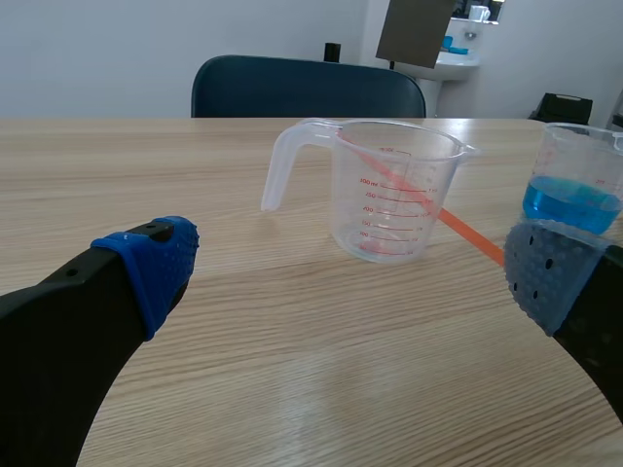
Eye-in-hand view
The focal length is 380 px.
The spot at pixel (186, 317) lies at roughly 9 in from the camera.
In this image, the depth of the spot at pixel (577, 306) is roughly 3 in.
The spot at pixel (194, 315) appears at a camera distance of 9 in.
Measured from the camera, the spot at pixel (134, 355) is 8 in away.
